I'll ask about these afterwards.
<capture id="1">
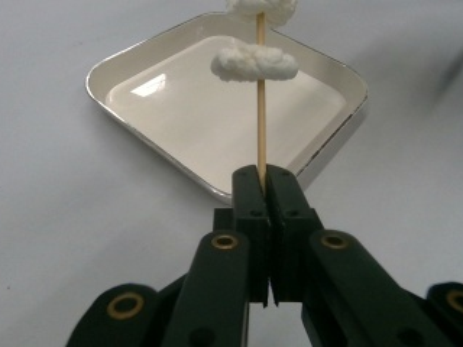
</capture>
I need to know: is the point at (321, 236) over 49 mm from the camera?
Yes.
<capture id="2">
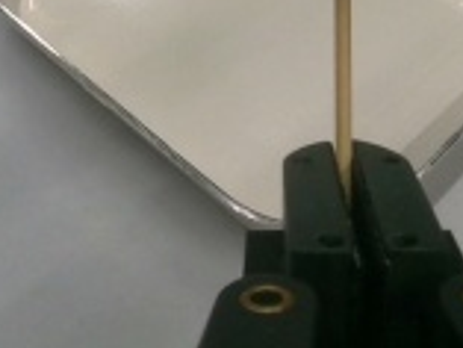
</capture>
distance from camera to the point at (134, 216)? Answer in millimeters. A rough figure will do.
169 mm.
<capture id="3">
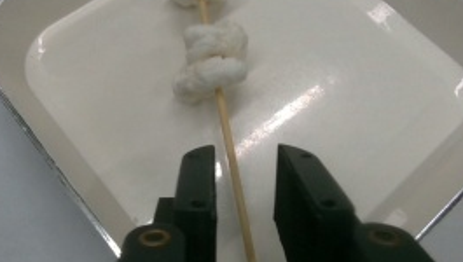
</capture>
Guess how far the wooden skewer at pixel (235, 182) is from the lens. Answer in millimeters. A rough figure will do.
123 mm.
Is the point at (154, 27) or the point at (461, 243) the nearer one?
The point at (461, 243).
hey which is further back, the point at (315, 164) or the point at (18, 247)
The point at (18, 247).
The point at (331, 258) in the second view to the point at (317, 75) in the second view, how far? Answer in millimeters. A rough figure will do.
130 mm.
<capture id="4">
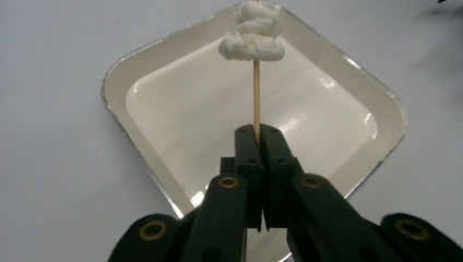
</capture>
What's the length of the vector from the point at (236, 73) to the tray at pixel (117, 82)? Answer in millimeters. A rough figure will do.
81 mm.
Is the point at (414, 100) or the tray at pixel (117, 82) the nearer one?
The tray at pixel (117, 82).
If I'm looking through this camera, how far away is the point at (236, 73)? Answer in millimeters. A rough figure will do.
175 mm.
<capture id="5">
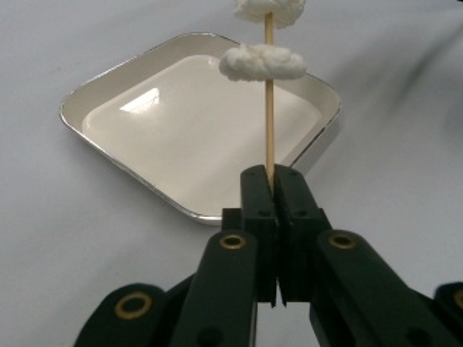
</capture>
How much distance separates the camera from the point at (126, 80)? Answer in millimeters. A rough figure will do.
239 mm.
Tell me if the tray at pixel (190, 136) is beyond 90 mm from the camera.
Yes.
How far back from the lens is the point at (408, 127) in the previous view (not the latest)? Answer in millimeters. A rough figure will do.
166 mm.
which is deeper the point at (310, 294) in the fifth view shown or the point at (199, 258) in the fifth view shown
The point at (199, 258) in the fifth view shown.
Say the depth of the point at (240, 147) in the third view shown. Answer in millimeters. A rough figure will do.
133 mm.
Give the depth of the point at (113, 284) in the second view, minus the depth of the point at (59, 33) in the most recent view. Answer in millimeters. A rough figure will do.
-137 mm.
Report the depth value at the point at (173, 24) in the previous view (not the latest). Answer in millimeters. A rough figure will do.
198 mm.
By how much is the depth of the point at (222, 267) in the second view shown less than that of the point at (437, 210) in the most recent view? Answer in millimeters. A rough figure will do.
26 mm.
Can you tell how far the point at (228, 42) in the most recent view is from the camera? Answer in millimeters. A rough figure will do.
267 mm.
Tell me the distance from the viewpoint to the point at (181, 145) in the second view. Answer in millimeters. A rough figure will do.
181 mm.
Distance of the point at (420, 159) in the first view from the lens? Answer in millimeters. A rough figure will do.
207 mm.
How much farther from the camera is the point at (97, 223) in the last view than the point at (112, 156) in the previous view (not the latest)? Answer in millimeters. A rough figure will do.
29 mm.
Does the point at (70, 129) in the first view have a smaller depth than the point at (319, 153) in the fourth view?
No.
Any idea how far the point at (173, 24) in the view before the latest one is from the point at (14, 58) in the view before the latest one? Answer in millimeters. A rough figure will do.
117 mm.
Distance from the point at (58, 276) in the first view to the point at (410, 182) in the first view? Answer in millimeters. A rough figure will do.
200 mm.
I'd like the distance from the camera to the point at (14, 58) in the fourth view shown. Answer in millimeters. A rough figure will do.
170 mm.
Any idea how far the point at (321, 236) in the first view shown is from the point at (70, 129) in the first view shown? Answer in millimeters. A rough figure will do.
179 mm.
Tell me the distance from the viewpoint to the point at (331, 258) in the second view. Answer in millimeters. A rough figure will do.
78 mm.
